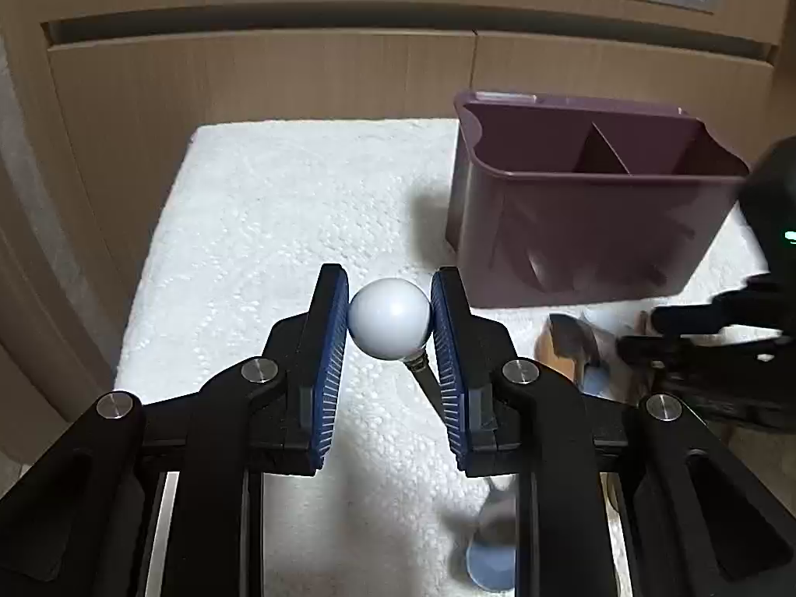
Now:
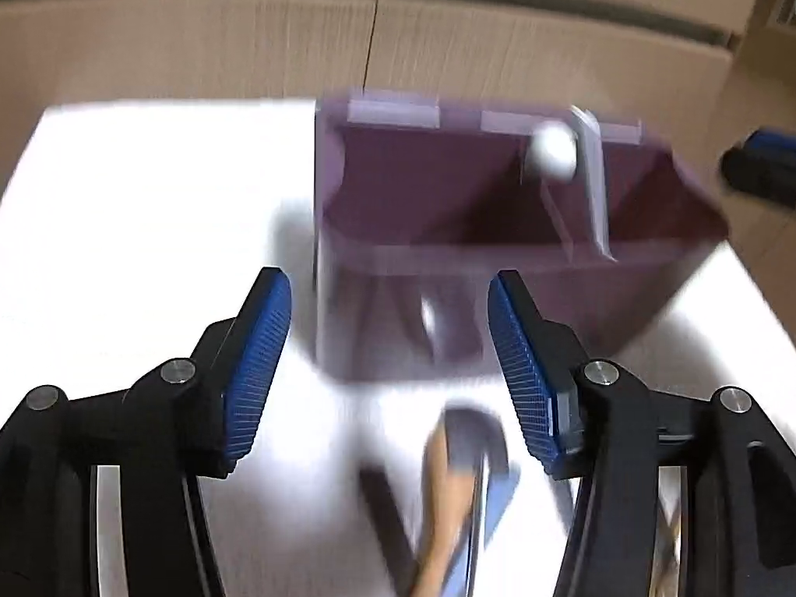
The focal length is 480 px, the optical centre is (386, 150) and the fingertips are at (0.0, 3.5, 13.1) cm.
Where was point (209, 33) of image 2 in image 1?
[345, 61]
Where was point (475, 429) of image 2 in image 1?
[573, 330]
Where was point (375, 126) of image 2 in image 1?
[492, 103]
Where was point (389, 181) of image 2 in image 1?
[512, 138]
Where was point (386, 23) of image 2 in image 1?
[485, 51]
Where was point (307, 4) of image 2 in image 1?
[422, 37]
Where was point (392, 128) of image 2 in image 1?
[505, 105]
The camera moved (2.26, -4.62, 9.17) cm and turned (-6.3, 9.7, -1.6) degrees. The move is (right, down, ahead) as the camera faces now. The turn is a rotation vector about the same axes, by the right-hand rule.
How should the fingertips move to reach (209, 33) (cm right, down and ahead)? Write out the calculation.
In image 1: (345, 61)
Lens distortion: too large to triangulate
Estimated depth ≈ 32.9 cm
Right of the camera ≈ -13.1 cm
Down from the camera ≈ -8.6 cm
Offset = (right, down, depth) - fingertips = (-13.1, -8.6, 32.9) - (0.0, 3.5, 13.1) = (-13.1, -12.1, 19.8) cm
Between the fingers? no
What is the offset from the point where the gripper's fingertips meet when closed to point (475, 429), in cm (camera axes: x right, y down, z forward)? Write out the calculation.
In image 1: (573, 330)
Lens distortion: too large to triangulate
Estimated depth ≈ 19.0 cm
Right of the camera ≈ 4.1 cm
Down from the camera ≈ 12.7 cm
Offset = (right, down, depth) - fingertips = (4.1, 12.7, 19.0) - (0.0, 3.5, 13.1) = (4.1, 9.2, 5.9) cm
Between the fingers? no
